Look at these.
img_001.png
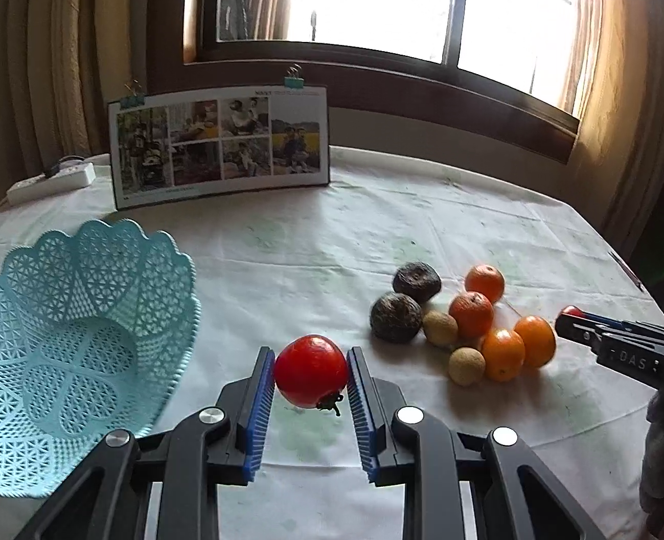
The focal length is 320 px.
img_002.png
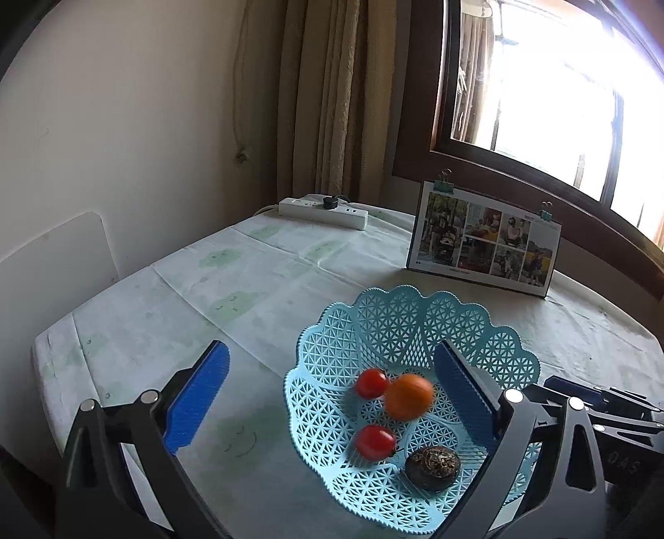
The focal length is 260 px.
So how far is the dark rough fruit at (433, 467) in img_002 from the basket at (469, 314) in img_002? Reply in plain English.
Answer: The distance of the dark rough fruit at (433, 467) in img_002 from the basket at (469, 314) in img_002 is about 157 mm.
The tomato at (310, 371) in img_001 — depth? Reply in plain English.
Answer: The scene depth at the tomato at (310, 371) in img_001 is 104 mm.
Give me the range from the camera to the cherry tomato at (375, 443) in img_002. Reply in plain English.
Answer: Relative to the camera, the cherry tomato at (375, 443) in img_002 sits at a depth of 143 mm.
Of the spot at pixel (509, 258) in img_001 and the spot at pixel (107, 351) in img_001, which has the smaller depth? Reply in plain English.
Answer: Of the spot at pixel (509, 258) in img_001 and the spot at pixel (107, 351) in img_001, the lower depth value goes to the spot at pixel (107, 351) in img_001.
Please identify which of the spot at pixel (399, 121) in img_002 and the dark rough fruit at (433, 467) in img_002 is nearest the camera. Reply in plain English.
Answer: Comparing the spot at pixel (399, 121) in img_002 with the dark rough fruit at (433, 467) in img_002, the nearer to the camera is the dark rough fruit at (433, 467) in img_002.
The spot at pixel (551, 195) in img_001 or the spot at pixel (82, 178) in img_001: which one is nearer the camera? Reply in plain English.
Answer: The nearer to the camera, of the spot at pixel (551, 195) in img_001 and the spot at pixel (82, 178) in img_001, is the spot at pixel (82, 178) in img_001.
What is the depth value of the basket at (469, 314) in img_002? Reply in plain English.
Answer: The basket at (469, 314) in img_002 has a depth from the camera of 230 mm.
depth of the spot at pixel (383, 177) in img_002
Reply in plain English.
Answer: The spot at pixel (383, 177) in img_002 has a depth from the camera of 841 mm.
